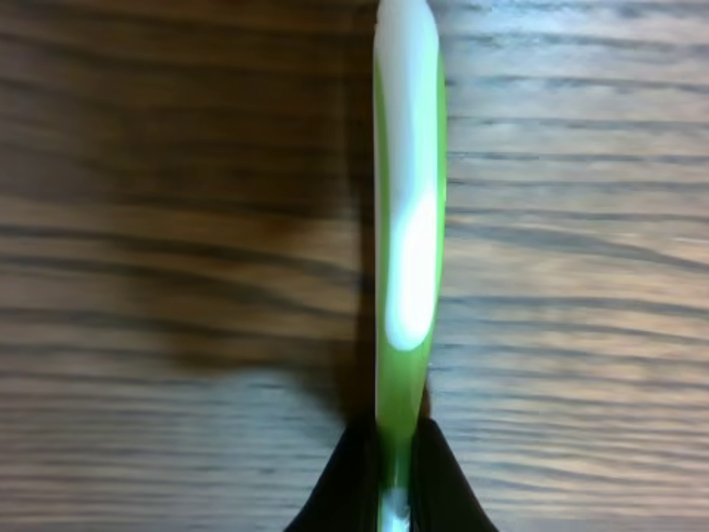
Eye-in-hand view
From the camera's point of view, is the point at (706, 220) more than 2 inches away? Yes
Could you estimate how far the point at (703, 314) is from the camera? 3.4 inches
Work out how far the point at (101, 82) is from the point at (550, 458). 4.3 inches
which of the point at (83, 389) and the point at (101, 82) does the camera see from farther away The point at (83, 389)
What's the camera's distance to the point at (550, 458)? 4.0 inches
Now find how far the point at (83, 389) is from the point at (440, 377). 2.6 inches
